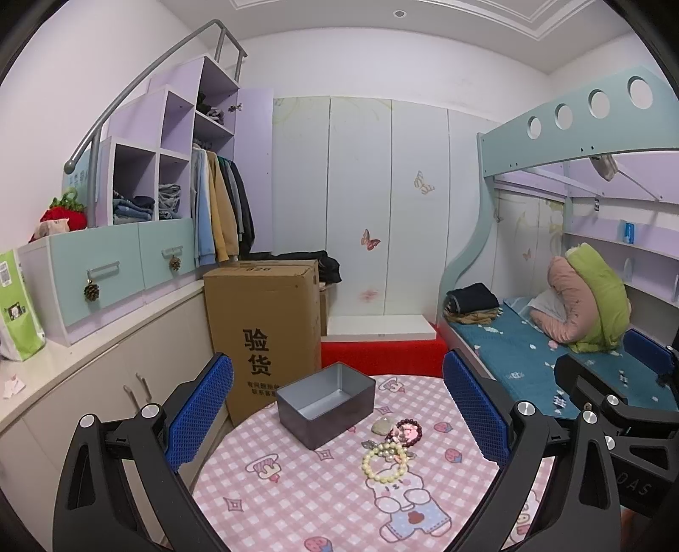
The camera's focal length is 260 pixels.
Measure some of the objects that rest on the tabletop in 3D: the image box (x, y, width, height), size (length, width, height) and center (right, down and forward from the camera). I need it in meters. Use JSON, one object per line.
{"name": "gray metal box", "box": [277, 363, 99, 87], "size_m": [0.162, 0.110, 0.068], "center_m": [-0.022, 0.213, 0.403]}

